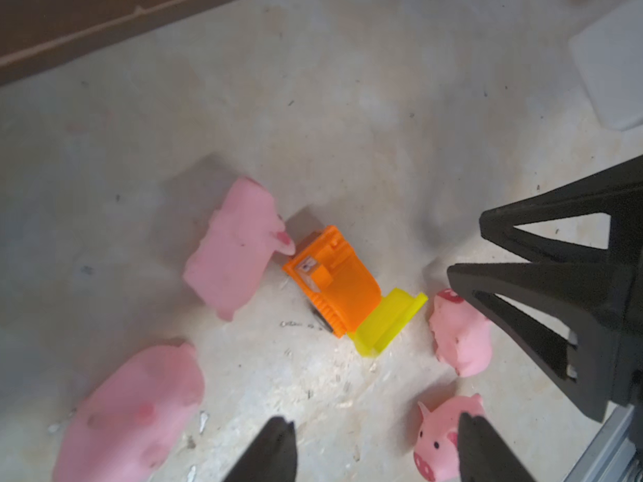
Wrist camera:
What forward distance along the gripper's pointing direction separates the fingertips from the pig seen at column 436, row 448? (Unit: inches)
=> 1.8 in
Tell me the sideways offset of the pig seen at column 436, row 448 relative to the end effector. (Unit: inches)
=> Right by 1.5 in
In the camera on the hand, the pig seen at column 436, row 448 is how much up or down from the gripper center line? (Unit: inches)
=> Down by 3.4 in
